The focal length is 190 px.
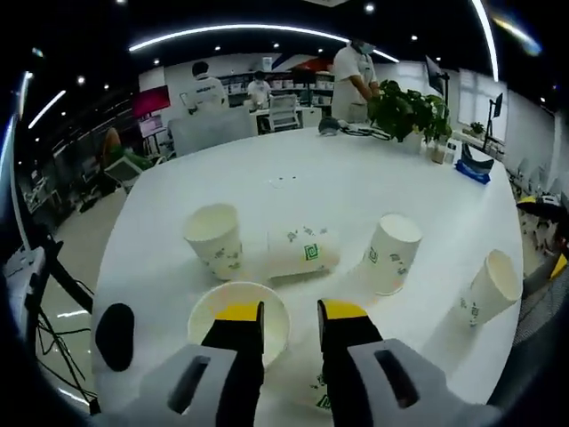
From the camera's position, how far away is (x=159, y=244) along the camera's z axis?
29.9cm

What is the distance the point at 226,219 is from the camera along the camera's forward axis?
0.693 feet

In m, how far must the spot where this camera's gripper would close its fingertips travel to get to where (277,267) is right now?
0.077

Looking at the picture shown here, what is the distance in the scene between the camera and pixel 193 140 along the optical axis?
2.704 ft

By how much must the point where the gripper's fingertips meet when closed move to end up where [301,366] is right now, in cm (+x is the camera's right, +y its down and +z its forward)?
(1.5, 10.2, 1.7)

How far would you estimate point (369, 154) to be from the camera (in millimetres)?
630

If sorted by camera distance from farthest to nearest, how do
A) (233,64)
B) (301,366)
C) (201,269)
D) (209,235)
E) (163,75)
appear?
(233,64) > (163,75) > (201,269) > (209,235) > (301,366)

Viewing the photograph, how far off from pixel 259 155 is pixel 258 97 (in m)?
3.465

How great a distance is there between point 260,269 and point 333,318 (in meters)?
0.184

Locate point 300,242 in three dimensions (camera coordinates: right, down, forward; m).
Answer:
(0.013, 0.032, 0.203)

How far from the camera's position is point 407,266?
0.174 m

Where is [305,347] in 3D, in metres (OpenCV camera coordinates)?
(0.017, 0.139, 0.158)

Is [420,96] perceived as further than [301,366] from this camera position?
Yes

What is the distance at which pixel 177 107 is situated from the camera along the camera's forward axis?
10.981 feet

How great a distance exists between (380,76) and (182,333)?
6.804m

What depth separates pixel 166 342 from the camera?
0.499ft

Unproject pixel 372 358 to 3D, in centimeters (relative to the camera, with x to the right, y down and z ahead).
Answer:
(2.9, 5.1, 4.6)

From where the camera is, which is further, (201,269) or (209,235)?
(201,269)

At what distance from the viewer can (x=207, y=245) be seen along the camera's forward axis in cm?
18.3

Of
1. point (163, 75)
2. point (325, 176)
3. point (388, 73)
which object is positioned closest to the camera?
point (325, 176)

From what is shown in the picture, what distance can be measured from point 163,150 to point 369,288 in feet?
15.638

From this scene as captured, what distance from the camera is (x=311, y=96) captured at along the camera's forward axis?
11.612 feet

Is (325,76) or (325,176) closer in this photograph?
(325,176)

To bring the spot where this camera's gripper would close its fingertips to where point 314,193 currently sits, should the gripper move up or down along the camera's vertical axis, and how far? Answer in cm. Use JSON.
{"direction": "up", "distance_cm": 9.3}

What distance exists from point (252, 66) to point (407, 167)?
537.6cm

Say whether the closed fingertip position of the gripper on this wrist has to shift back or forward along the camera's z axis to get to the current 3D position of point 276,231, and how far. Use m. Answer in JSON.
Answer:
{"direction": "forward", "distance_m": 0.083}

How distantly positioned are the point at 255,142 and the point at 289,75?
511.7cm
